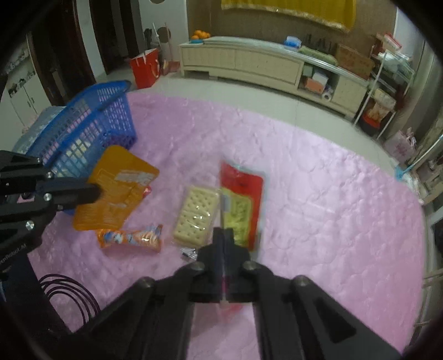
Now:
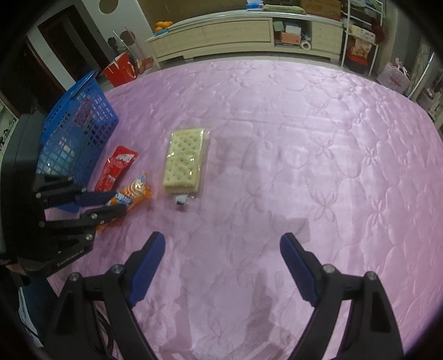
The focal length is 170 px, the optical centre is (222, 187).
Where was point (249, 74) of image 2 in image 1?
[269, 138]
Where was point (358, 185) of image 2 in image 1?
[327, 271]
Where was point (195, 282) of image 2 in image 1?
hidden
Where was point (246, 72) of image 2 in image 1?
[267, 134]
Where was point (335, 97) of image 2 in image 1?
[337, 184]
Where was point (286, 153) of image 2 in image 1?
[279, 234]
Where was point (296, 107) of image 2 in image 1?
[300, 190]
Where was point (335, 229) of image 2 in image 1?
hidden
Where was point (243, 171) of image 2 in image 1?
hidden
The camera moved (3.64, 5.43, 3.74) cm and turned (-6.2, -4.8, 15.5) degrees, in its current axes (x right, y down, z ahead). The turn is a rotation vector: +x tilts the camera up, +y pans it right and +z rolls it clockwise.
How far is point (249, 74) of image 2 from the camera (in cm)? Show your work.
Match in image 1: (269, 138)
Lens distortion: too large to triangulate
Estimated depth ≈ 26.1 cm
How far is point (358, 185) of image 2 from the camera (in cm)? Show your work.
Match in image 1: (327, 271)
Lens distortion: too large to triangulate
Estimated depth ≈ 14.3 cm
